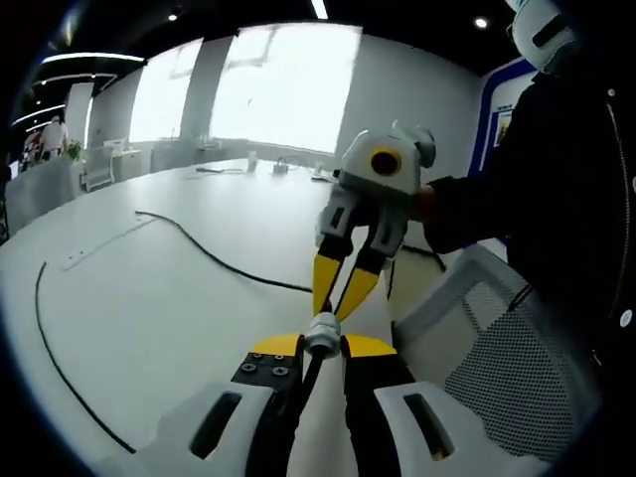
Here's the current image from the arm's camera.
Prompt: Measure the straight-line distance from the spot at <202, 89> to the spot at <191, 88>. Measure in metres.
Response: My estimate is 0.262 metres.

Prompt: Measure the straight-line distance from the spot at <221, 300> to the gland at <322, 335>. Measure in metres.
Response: My estimate is 0.214 metres.

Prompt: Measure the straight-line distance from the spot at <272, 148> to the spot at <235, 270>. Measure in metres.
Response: My estimate is 2.353 metres.

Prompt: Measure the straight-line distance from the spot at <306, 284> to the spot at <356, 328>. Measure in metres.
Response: My estimate is 0.113 metres.

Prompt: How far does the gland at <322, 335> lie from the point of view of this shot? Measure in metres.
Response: The camera is 0.110 metres from the gland at <322, 335>.

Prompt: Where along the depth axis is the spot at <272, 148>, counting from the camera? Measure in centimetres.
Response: The depth is 232.7 centimetres.

